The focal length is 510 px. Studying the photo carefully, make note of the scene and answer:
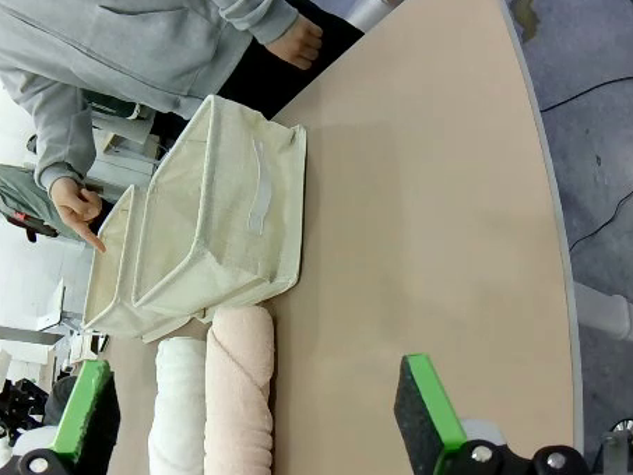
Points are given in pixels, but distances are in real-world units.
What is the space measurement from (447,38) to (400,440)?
1.215 ft

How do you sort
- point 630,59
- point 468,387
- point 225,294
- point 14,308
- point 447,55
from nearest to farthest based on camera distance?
point 468,387
point 447,55
point 225,294
point 630,59
point 14,308

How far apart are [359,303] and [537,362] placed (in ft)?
0.658

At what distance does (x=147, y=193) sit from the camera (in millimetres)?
791

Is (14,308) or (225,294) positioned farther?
(14,308)

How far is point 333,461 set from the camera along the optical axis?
0.446 m

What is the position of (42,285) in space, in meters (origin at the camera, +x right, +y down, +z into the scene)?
(-2.894, 0.516, 4.814)

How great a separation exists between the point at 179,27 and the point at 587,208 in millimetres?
1047

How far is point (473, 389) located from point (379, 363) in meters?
0.105

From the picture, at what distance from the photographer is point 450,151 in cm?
42.5

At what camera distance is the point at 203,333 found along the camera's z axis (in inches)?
29.88

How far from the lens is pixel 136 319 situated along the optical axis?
81.6cm

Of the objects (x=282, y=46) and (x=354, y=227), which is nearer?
(x=354, y=227)

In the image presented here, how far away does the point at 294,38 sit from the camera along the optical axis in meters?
0.639

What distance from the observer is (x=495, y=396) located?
1.084 ft

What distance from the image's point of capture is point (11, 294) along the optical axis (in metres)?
4.565

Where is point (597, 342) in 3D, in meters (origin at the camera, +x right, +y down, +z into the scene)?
(0.687, 0.251, 1.085)

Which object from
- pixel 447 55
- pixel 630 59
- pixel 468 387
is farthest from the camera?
pixel 630 59

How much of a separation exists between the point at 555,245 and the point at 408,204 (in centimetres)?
16.0

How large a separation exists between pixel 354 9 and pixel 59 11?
5.525 feet

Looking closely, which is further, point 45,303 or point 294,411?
point 45,303

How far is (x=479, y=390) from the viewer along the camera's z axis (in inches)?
13.48

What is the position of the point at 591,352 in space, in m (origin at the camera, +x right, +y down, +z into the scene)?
(0.678, 0.276, 1.093)
